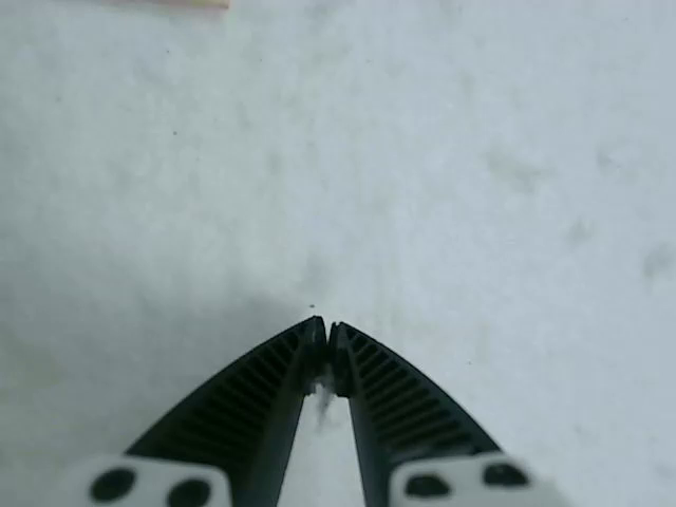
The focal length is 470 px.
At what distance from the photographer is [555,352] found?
18.0 centimetres

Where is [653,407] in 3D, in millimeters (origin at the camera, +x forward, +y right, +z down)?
(190, 121, 61)

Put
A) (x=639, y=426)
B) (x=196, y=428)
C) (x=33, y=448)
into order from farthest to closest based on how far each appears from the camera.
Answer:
1. (x=639, y=426)
2. (x=33, y=448)
3. (x=196, y=428)

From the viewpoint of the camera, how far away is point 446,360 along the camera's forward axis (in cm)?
16.8

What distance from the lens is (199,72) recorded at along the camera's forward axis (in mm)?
150

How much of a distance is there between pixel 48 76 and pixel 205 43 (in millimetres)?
47

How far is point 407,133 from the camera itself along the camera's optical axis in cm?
16.8

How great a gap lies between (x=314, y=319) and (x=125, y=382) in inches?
2.37

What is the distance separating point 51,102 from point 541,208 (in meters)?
0.168

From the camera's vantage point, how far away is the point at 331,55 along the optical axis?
0.532 feet

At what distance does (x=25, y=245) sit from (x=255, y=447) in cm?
9.7

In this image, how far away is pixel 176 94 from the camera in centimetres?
14.9

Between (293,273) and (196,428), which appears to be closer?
(196,428)

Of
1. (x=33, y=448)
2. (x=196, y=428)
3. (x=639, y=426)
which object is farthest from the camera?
(x=639, y=426)

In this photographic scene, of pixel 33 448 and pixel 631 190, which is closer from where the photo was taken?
pixel 33 448

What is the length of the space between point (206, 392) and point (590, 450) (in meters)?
0.154

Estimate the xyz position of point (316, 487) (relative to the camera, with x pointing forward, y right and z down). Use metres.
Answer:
(0.153, -0.010, 0.075)

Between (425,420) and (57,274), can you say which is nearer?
(425,420)

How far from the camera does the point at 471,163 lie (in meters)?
0.174

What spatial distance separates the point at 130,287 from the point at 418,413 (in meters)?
0.094

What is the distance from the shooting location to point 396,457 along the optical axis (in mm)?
84

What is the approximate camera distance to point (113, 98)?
145 millimetres

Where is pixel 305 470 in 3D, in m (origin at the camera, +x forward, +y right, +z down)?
(0.152, -0.014, 0.069)
